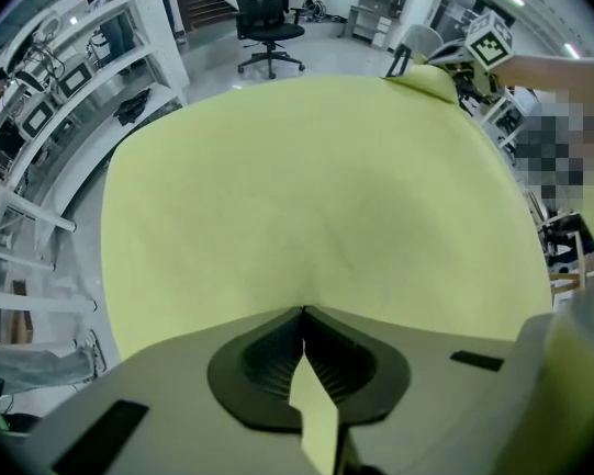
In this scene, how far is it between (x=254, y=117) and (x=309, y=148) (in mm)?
71

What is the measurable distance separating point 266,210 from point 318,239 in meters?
0.049

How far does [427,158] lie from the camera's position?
0.494 ft

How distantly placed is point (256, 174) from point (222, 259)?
0.076m

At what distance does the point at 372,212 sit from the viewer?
0.131 meters

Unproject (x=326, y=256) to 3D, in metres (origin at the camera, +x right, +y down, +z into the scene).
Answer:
(0.023, 0.015, 0.128)

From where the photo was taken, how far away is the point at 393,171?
0.455 ft

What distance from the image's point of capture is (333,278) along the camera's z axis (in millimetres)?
125

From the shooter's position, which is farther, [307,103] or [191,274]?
[307,103]

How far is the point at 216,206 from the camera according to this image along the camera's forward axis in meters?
0.130

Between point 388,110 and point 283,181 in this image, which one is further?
point 388,110

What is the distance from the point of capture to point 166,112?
98.7cm

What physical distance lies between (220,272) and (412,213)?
174 millimetres

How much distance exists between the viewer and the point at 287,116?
14.6cm

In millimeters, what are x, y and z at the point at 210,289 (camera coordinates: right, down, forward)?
(-69, 41, 120)

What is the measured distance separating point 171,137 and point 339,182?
0.185 meters

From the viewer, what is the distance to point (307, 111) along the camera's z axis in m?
0.148

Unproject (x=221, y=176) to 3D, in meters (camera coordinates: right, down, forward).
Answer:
(-0.068, -0.054, 0.134)

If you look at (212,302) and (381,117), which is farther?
(381,117)

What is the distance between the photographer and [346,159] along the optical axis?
0.454ft

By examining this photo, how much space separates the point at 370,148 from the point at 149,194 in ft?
0.727
